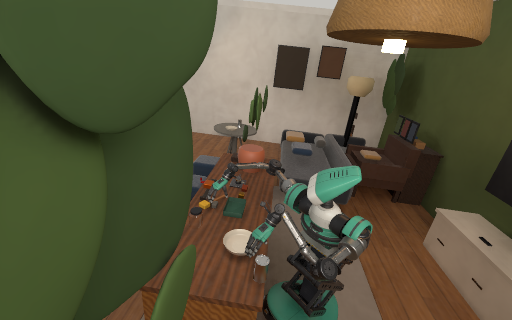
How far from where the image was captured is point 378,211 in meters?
3.57

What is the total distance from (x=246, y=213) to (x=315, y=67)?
14.634ft

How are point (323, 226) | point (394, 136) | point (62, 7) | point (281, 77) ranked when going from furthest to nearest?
point (281, 77) > point (394, 136) > point (323, 226) > point (62, 7)

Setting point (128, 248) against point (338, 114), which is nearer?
point (128, 248)

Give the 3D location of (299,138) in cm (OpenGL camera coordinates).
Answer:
(81.8, 40.4, -448.2)

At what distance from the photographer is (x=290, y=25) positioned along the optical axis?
505.4 cm

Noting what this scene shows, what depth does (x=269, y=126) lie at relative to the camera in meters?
5.92

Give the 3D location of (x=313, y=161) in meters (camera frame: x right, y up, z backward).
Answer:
(0.989, -0.026, -4.102)

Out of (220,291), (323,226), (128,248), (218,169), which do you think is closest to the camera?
(128,248)

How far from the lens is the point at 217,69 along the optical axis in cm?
555.5

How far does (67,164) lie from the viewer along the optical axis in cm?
22.6

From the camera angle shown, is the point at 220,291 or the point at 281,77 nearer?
the point at 220,291

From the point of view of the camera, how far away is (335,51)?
5.09 meters

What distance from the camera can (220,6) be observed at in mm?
5068

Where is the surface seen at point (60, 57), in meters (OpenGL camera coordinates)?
(-0.140, 0.073, -0.171)

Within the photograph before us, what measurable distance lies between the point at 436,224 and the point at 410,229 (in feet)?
1.60

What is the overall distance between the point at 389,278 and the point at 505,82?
2.57 m

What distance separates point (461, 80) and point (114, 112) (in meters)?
4.51

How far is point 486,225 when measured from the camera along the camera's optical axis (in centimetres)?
255.4

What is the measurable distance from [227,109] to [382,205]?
12.976ft

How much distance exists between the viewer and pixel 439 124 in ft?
12.17

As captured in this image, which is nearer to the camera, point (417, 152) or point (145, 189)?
point (145, 189)

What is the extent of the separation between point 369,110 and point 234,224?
4968 millimetres
